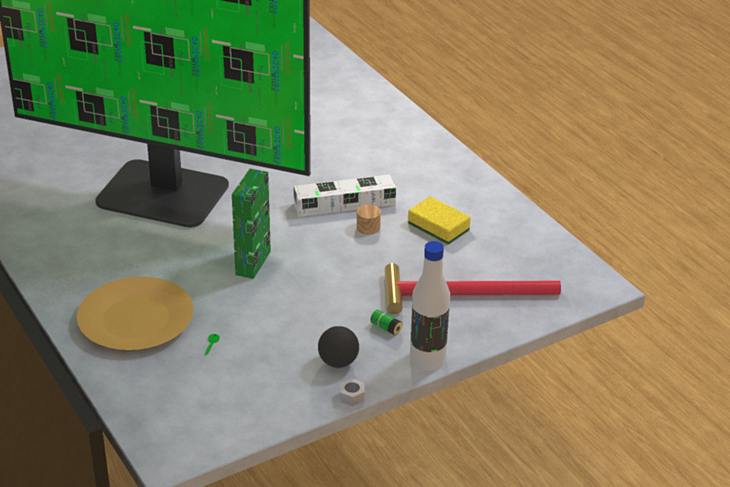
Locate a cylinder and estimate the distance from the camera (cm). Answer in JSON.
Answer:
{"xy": [368, 219], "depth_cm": 258.6}

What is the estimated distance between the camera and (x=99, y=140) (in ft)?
9.35

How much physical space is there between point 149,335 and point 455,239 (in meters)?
0.60

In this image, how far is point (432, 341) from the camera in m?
2.27

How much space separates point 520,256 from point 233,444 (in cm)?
68.8

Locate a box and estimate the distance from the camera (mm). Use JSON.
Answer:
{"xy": [344, 195], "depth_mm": 2641}

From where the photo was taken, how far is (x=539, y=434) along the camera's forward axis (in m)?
3.13

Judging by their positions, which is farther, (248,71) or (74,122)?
(74,122)

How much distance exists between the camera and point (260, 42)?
2.42 metres

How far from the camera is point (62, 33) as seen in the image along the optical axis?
8.366 ft

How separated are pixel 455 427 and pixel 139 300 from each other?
0.97 m

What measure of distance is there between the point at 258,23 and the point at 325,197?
386mm

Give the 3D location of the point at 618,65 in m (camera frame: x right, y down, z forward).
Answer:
(0.806, -0.565, 4.473)

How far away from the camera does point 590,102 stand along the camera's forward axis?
14.069 ft

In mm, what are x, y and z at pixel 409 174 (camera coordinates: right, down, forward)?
(88, -135, 2769)

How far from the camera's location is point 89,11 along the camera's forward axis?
250.2cm

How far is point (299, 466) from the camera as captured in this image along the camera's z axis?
3.04 m

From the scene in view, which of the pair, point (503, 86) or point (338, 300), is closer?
point (338, 300)

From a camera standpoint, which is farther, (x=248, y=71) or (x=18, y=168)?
(x=18, y=168)
